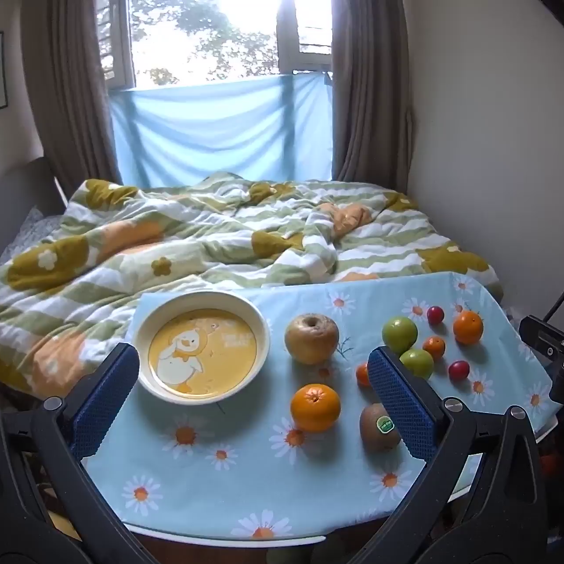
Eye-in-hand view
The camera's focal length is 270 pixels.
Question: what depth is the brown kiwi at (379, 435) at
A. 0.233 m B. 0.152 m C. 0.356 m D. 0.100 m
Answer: A

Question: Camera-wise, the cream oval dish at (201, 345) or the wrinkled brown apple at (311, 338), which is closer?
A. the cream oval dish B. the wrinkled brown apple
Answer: B

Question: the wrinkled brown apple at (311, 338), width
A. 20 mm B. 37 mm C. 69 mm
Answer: C

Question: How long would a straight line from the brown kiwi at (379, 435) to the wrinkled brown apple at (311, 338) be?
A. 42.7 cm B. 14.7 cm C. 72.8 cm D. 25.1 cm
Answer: B

